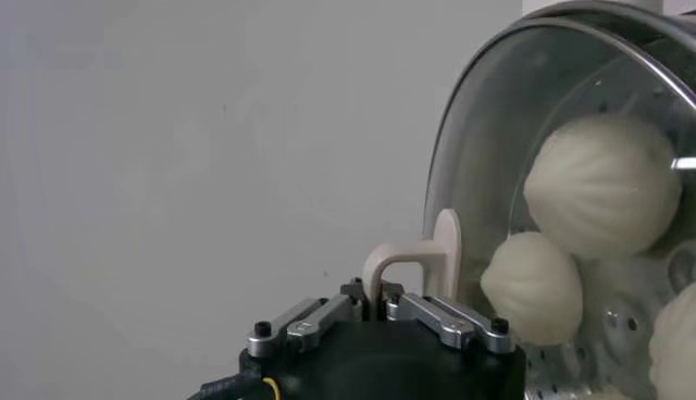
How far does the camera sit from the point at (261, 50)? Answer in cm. The depth is 47.9 cm.
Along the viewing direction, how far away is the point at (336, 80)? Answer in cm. Looks like 48.3 cm.
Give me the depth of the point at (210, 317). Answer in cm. Estimated at 49.4 cm.
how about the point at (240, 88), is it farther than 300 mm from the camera Yes.
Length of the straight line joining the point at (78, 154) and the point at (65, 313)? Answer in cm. Just about 22.0 cm.
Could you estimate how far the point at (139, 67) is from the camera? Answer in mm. Close to 477 mm.
